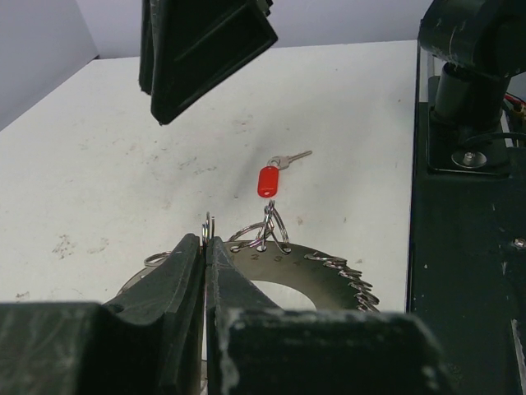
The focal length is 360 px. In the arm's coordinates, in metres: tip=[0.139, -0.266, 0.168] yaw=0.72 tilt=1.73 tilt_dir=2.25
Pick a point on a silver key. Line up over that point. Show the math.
Silver key: pixel (280, 162)
Going straight down, the gripper lands at: (253, 389)
Offset right in the image ≈ 0.051 m
Offset up in the image ≈ 0.252 m
Image right, in the arm's axes = (cos(yaw), sin(yaw)) = (cos(0.72), sin(0.72)) = (0.752, 0.659)
Image up, in the arm's axes = (-sin(yaw), cos(yaw)) = (-0.659, 0.752)
Move = offset right · image right + offset up · image up = 0.051 · (0.752, 0.659) + 0.252 · (-0.659, 0.752) = (-0.128, 0.223) m
Target = tip + move = (0.139, -0.266) + (-0.128, 0.223) = (0.011, -0.043) m
Length of the move = √((-0.128)² + 0.223²) = 0.257 m
Already lined up (within 0.02 m)? 0.257 ≥ 0.02, so no
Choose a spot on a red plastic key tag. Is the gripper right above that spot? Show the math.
Red plastic key tag: pixel (268, 180)
Going straight down, the gripper lands at: (253, 389)
Offset right in the image ≈ 0.033 m
Offset up in the image ≈ 0.218 m
Image right, in the arm's axes = (cos(yaw), sin(yaw)) = (cos(0.72), sin(0.72)) = (0.752, 0.659)
Image up, in the arm's axes = (-sin(yaw), cos(yaw)) = (-0.659, 0.752)
Move = offset right · image right + offset up · image up = 0.033 · (0.752, 0.659) + 0.218 · (-0.659, 0.752) = (-0.119, 0.186) m
Target = tip + move = (0.139, -0.266) + (-0.119, 0.186) = (0.020, -0.080) m
Length of the move = √((-0.119)² + 0.186²) = 0.221 m
Lined up (within 0.02 m)? 0.221 ≥ 0.02, so no
